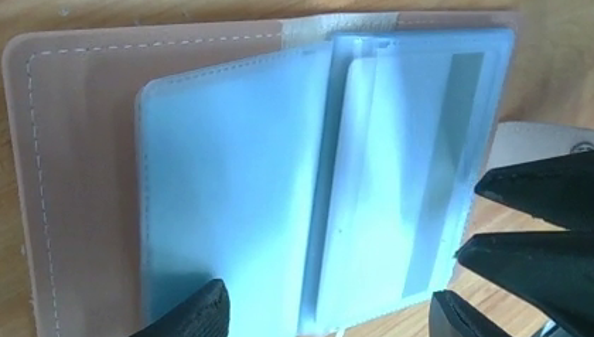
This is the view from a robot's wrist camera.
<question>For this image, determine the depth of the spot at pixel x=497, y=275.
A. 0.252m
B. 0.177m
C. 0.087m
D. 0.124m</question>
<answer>B.</answer>
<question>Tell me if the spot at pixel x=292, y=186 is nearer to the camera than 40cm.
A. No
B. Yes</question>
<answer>B.</answer>
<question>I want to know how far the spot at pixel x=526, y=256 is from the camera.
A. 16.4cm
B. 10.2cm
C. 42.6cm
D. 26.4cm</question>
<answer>A.</answer>
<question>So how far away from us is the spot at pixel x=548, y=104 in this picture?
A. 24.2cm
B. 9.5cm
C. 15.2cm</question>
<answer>A.</answer>
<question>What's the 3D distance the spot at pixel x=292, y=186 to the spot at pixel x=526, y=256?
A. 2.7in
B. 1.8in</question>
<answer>A.</answer>
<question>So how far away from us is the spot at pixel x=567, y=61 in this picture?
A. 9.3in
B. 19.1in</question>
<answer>A.</answer>
